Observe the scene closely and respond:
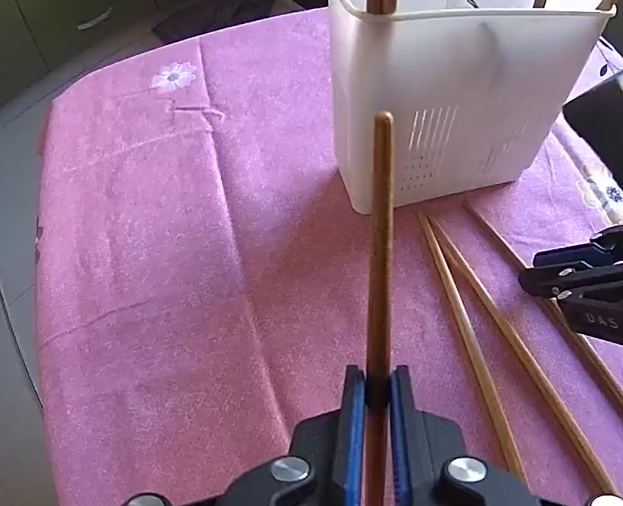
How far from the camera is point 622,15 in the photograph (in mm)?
588

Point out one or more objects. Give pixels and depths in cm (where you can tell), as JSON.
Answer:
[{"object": "pink flowered tablecloth", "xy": [200, 242], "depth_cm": 30.7}, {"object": "white utensil holder", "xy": [454, 93], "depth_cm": 21.4}, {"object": "dark brown chopstick", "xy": [381, 257]}]

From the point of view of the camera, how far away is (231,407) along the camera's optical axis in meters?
0.253

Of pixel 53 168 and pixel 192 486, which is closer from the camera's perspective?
pixel 192 486

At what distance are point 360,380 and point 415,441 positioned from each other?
1.12 inches

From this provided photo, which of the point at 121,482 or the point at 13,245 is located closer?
the point at 121,482

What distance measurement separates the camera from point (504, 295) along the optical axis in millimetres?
275

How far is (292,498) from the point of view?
7.3cm

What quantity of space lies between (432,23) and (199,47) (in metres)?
0.311

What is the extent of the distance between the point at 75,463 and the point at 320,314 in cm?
18.6

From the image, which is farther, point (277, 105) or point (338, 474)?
point (277, 105)

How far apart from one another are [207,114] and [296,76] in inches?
3.32

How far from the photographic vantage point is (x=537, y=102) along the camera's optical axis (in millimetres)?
234

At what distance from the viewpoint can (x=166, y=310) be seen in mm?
284

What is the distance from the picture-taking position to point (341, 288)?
28.4 cm

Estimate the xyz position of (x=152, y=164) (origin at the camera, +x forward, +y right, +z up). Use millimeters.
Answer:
(344, -127, 70)

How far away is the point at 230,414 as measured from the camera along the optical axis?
0.252 meters

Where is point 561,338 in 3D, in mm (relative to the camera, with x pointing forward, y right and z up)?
(258, 158, -55)
